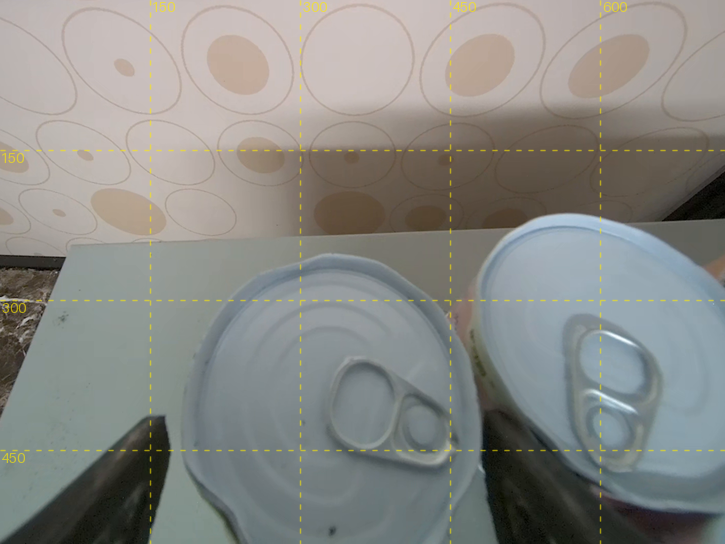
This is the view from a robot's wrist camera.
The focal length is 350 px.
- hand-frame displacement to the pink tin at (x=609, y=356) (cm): 7.7 right; 1.9 up; 0.6 forward
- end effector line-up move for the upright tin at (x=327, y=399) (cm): 0.2 right; 1.2 up
